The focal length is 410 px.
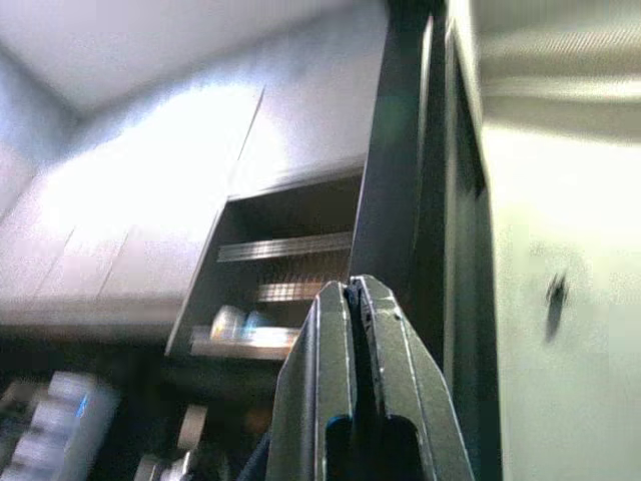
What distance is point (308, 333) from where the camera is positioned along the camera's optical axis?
8.1 cm

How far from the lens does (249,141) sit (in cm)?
122.8

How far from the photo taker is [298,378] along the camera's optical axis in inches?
2.86

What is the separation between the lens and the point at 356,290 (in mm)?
98

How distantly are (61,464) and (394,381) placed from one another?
3.838ft

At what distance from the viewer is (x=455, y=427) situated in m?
0.066

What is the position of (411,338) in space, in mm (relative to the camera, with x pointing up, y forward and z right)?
(-20, 80, 17)

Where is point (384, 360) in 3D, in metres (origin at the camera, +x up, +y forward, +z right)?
(-0.022, 0.075, 0.011)

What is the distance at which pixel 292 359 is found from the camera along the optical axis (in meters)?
0.078

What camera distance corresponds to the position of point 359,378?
0.077 meters

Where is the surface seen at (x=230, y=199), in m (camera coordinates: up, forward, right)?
(0.099, 1.039, -0.236)

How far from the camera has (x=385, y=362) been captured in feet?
0.244

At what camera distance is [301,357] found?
77mm
